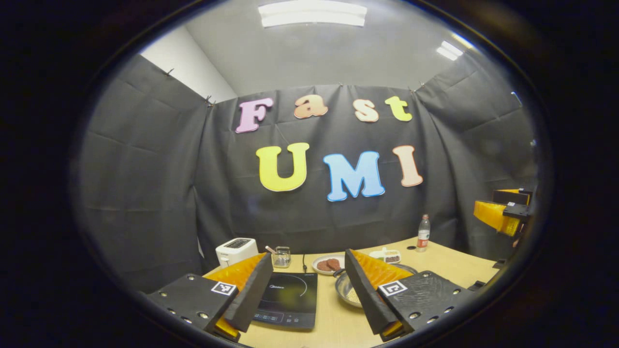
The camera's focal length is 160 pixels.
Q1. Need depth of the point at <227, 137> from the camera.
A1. 106.2 cm from the camera.

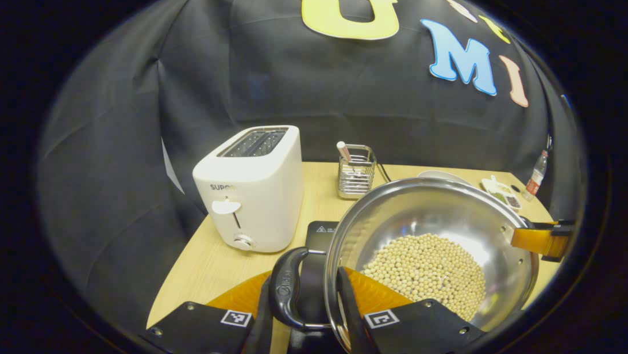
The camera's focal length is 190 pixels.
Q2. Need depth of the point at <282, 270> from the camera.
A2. 10.8 cm from the camera.

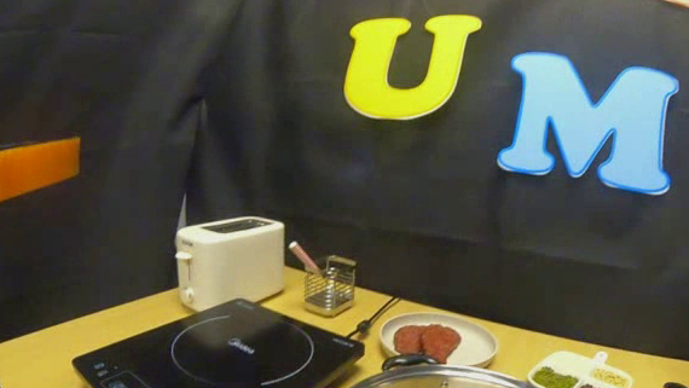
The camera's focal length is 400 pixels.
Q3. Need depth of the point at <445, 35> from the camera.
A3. 83.2 cm from the camera.

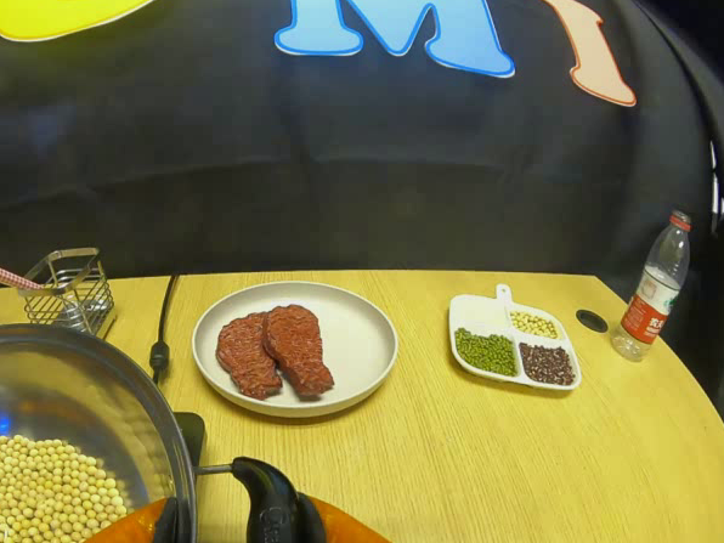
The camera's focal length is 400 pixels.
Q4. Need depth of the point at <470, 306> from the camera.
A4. 49.2 cm from the camera.

